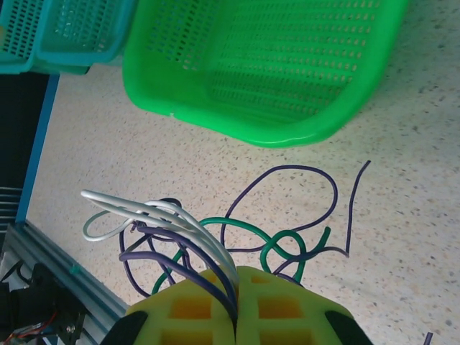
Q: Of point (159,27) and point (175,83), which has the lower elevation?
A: point (175,83)
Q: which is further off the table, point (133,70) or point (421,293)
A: point (133,70)
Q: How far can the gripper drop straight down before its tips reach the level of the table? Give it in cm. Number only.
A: 17.8
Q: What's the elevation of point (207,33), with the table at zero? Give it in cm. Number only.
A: 2.0
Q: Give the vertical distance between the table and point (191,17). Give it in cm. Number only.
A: 4.6
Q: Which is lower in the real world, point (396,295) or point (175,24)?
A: point (396,295)
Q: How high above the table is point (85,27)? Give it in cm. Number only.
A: 5.2
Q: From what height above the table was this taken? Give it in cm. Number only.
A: 25.9
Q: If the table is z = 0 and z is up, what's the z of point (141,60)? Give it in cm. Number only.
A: 8.8
